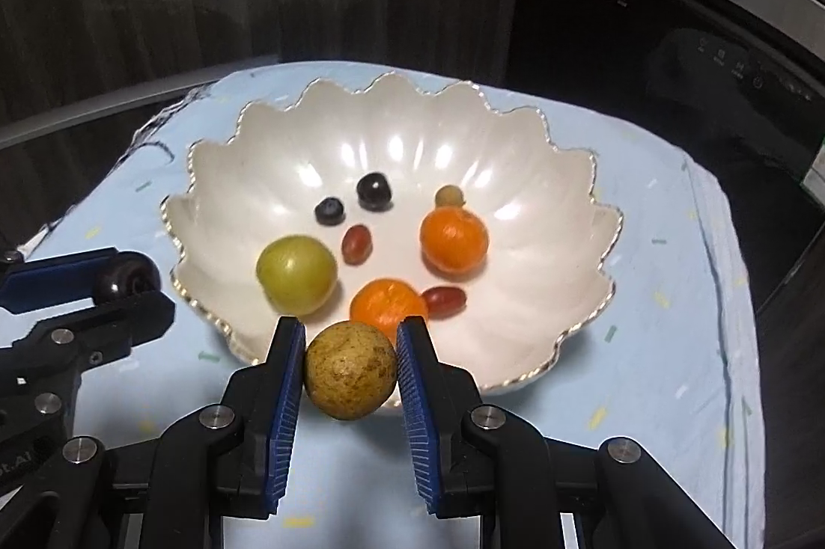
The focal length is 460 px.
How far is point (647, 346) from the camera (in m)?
0.246
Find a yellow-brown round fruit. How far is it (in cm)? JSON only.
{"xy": [350, 367], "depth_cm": 10.7}
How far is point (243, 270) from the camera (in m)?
0.294
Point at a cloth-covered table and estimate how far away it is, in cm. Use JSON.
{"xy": [673, 363], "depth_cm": 23.3}
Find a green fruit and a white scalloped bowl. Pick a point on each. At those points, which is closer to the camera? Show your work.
Green fruit: at (296, 274), depth ≈ 25.4 cm
White scalloped bowl: at (522, 146), depth ≈ 33.3 cm
Compare the depths: 25.4 < 33.3
Closer to the camera: green fruit
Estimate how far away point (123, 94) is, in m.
0.631
